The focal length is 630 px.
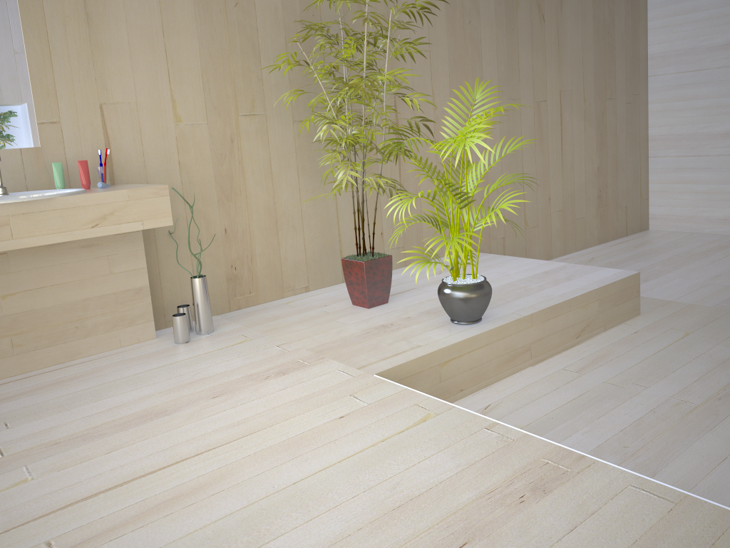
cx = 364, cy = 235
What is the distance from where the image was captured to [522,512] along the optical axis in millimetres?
1510

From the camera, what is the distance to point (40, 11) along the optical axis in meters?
2.84

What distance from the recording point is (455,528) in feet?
4.82

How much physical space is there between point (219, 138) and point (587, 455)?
8.11 ft

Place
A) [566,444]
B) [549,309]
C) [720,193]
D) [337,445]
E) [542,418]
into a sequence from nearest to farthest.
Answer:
[337,445]
[566,444]
[542,418]
[549,309]
[720,193]

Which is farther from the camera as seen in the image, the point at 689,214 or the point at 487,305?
the point at 689,214

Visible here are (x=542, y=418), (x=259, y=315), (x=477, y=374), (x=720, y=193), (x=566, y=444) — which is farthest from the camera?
(x=720, y=193)

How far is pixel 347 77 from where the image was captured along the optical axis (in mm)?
3378

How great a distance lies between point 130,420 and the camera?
2206 millimetres

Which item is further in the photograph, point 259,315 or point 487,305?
point 259,315

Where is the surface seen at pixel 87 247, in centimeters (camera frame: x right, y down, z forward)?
(-128, 5, 291)

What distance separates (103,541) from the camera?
1.53 meters

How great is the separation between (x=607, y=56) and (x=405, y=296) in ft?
11.8

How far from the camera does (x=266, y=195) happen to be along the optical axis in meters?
3.65

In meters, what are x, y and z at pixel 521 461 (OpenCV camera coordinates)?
(0.43, 0.62, 1.74)

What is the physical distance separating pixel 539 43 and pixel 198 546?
15.4 ft

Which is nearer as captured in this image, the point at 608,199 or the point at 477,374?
the point at 477,374

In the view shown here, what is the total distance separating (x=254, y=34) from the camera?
11.6 ft

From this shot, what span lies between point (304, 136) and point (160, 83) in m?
0.91

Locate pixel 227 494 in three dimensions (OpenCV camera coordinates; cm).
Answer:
(-37, 69, 169)

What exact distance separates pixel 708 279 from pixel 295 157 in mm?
3016

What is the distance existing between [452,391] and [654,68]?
16.0 ft

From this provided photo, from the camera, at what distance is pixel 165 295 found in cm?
330
